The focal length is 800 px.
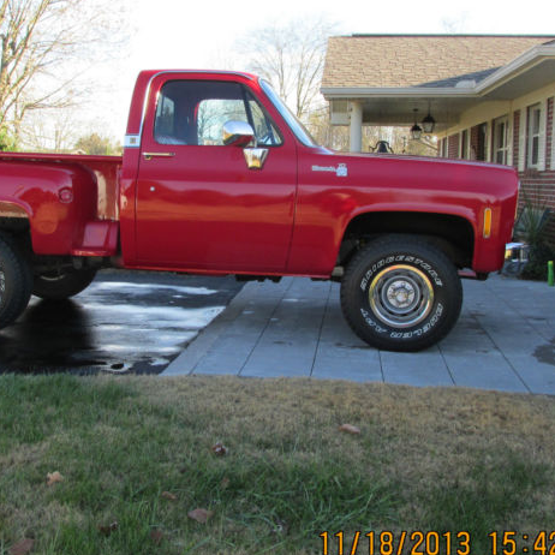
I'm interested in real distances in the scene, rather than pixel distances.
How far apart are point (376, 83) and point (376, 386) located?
35.2ft

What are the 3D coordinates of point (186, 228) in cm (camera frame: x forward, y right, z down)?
(655, -75, -40)

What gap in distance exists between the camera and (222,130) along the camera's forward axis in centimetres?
648

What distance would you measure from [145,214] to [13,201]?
1.09 meters

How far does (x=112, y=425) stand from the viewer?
4.39 meters

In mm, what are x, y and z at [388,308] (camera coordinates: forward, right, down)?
(6619, 906, 248)

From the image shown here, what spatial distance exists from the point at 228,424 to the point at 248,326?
309 cm

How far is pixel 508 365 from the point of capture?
6.15 meters

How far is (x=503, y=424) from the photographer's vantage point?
15.2ft

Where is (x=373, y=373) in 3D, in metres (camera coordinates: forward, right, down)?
(5.89, 0.69, 0.69)

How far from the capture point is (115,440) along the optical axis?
4.13 m

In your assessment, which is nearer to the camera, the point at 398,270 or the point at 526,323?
the point at 398,270

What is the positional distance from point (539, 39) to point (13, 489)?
1796 cm

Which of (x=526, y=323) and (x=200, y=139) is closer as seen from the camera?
(x=200, y=139)

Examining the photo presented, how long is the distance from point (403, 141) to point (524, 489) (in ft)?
133

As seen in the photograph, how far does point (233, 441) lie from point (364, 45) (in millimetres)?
15042

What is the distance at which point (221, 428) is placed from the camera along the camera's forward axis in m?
4.38

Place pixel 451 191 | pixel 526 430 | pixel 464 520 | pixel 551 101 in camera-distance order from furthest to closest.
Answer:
pixel 551 101 → pixel 451 191 → pixel 526 430 → pixel 464 520

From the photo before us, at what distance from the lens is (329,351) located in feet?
21.5

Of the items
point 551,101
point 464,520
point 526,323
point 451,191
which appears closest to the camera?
point 464,520

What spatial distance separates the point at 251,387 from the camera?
5.22 meters

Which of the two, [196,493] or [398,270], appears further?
[398,270]

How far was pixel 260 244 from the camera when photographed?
6.58m
